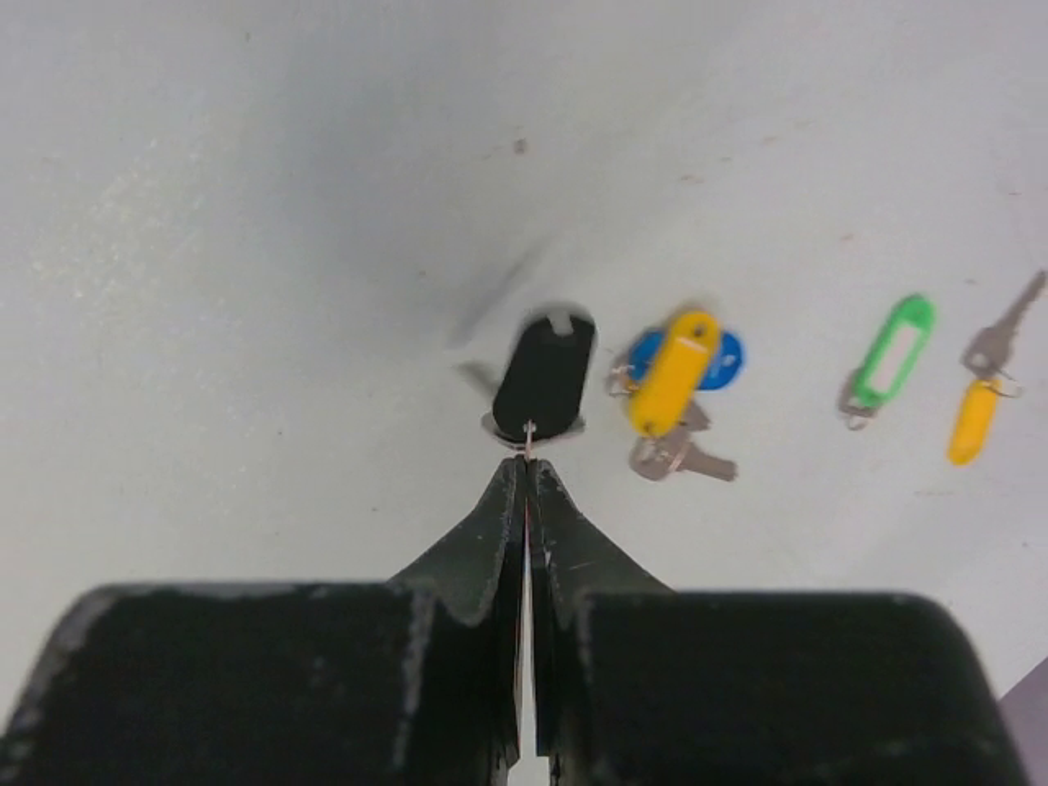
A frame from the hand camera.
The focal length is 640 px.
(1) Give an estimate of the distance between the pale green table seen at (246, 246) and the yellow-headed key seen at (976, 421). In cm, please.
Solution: 32.5 cm
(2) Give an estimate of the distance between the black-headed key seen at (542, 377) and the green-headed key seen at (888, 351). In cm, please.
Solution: 15.3 cm
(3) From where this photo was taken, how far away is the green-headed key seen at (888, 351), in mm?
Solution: 264 mm
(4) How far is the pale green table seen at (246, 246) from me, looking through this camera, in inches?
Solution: 6.7 in
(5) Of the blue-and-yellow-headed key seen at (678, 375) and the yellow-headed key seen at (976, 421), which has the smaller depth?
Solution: the blue-and-yellow-headed key
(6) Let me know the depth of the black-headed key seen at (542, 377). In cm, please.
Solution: 21.5 cm
